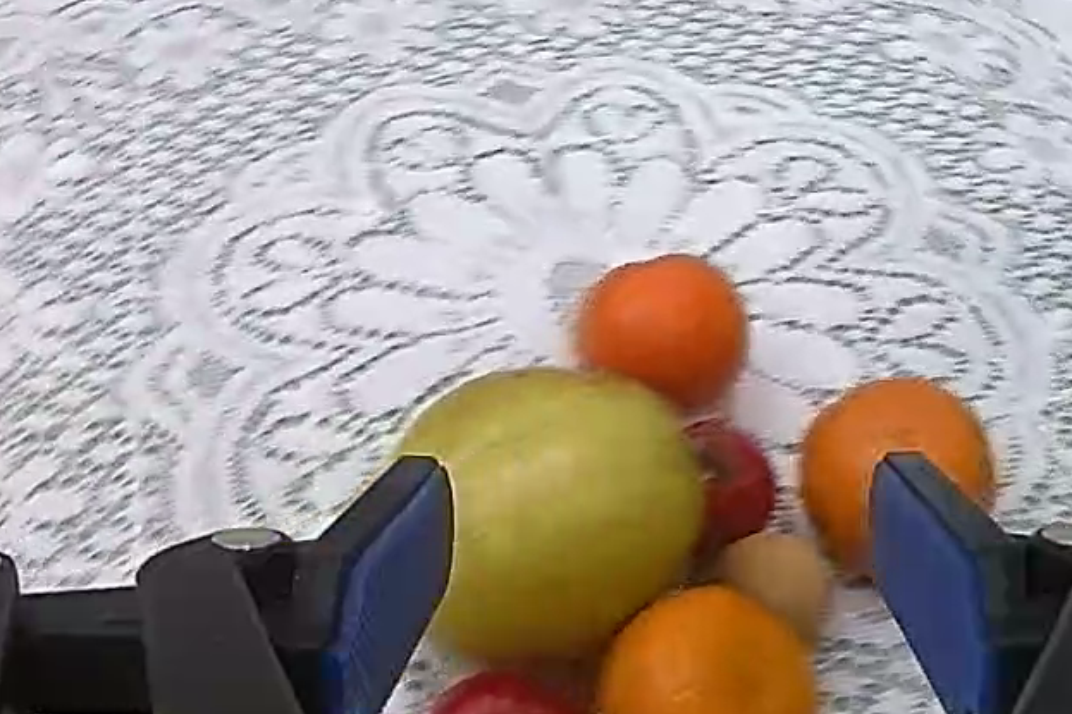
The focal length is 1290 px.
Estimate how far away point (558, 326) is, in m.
0.358
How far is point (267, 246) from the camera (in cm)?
38.2
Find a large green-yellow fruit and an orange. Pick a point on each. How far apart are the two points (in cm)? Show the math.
Large green-yellow fruit: pixel (570, 468), depth ~ 24.6 cm
Orange: pixel (704, 694), depth ~ 23.0 cm
Difference in the image plane ~ 4.8 cm
Depth difference = 24.6 - 23.0 = 1.6 cm
Total distance = sqrt(difference in the image plane**2 + depth difference**2) = sqrt(4.8**2 + 1.6**2) = 5.1 cm
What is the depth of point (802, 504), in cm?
31.3
